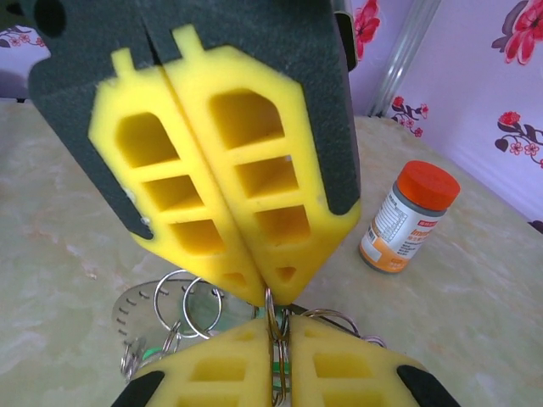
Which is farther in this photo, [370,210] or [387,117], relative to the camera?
[387,117]

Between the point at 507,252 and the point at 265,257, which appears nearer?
the point at 265,257

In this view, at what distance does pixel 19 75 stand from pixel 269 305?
58.3 cm

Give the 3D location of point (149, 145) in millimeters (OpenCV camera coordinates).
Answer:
(-24, -11, 64)

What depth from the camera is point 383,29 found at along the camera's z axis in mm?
664

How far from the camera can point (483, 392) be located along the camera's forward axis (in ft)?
0.863

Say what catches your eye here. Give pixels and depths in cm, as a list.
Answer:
- pale green marbled table (68,220): 29.4 cm
- orange-capped grey bottle (407,216): 29.4 cm

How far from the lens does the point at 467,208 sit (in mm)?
491

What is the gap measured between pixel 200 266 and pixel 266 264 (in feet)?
0.052

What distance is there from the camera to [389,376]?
0.061 meters

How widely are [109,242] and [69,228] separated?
3.9 centimetres

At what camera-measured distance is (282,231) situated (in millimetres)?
72

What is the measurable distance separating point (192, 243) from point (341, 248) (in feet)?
0.970

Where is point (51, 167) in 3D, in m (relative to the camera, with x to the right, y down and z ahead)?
(-0.233, -0.038, 0.342)

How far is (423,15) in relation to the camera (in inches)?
25.76

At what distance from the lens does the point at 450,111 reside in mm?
633

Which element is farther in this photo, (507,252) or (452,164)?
(452,164)

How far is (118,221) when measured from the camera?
30.8cm
